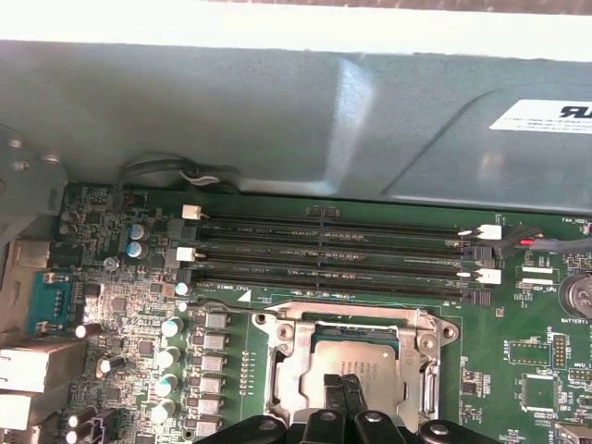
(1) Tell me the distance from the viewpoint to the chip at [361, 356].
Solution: 0.171 metres
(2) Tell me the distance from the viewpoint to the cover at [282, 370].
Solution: 0.174 metres
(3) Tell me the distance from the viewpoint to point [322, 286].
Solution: 0.181 metres
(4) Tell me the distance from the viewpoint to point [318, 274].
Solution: 0.182 metres
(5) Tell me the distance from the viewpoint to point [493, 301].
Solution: 0.178 metres
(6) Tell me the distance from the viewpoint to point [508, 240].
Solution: 0.162 metres
